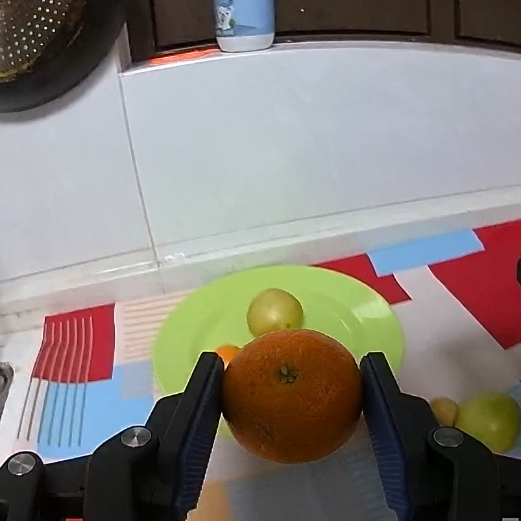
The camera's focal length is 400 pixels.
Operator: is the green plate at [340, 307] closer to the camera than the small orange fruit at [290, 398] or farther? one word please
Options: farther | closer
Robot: farther
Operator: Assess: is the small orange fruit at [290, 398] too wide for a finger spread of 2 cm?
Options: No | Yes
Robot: Yes
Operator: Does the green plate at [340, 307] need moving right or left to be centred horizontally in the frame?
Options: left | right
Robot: left
